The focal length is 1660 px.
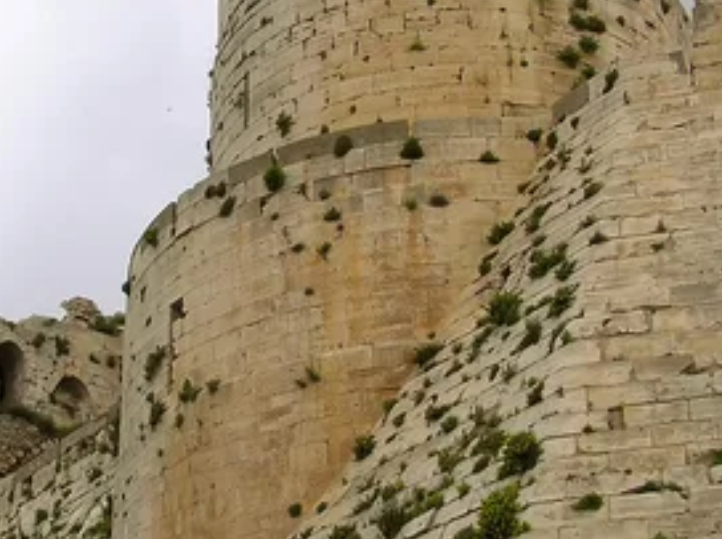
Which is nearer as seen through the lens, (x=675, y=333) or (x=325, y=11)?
(x=675, y=333)

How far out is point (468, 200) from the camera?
55.4 feet

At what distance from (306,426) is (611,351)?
12.8 ft

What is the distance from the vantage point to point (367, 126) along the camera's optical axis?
57.5ft

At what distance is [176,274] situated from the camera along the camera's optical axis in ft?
59.4

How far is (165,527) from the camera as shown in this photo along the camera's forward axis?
16784 millimetres

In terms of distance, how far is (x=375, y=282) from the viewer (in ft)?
54.3

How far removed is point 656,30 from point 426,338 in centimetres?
648

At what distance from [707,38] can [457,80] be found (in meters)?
3.35

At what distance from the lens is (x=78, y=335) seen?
1241 inches

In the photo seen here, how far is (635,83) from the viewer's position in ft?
53.4

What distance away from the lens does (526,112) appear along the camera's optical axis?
18.0 m

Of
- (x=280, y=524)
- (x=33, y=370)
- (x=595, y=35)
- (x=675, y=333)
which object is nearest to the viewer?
(x=675, y=333)

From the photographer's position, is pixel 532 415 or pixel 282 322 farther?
pixel 282 322

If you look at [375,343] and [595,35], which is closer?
[375,343]

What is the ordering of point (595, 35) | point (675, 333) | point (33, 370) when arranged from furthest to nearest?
point (33, 370)
point (595, 35)
point (675, 333)

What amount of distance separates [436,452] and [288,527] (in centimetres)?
211

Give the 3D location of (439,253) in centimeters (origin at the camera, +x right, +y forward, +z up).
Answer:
(78, 1664, 16)

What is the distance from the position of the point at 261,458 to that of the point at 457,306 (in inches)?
95.5

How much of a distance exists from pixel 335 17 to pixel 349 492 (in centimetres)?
645

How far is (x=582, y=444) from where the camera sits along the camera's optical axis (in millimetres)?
12430

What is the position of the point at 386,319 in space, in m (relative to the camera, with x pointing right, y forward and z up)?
(0.25, 16.34, -0.50)

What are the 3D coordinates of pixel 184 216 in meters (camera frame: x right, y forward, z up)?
(-1.96, 18.35, 0.59)
